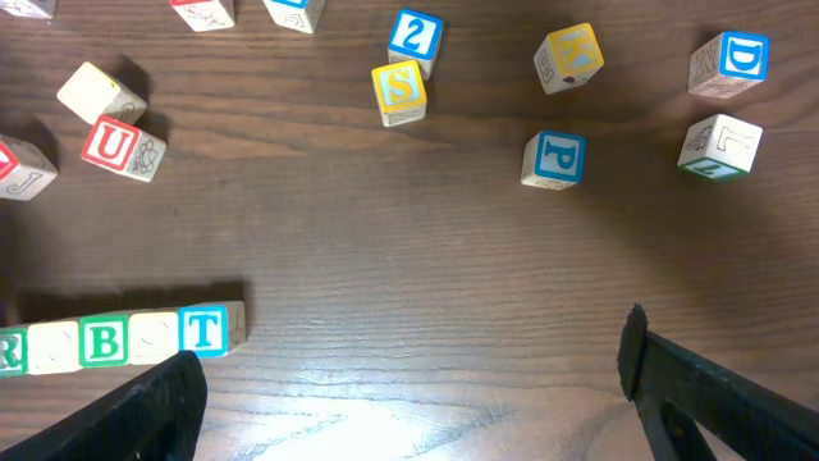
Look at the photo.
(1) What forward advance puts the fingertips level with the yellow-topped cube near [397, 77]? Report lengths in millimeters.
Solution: 206 millimeters ahead.
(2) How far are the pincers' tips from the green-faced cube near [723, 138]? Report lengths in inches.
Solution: 10.9 inches, roughly.
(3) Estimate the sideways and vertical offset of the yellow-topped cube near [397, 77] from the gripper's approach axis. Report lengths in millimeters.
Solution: The gripper should go 7 millimeters to the left and 49 millimeters up.
